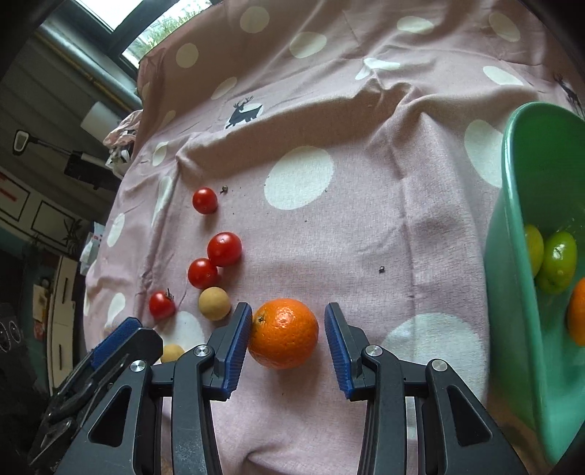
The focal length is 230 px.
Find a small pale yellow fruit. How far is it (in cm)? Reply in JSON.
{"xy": [214, 302], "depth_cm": 16.0}
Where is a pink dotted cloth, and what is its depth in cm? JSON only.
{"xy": [350, 126], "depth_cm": 17.9}
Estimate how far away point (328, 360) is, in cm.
12.7
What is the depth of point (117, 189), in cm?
103.3
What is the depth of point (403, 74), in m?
0.166
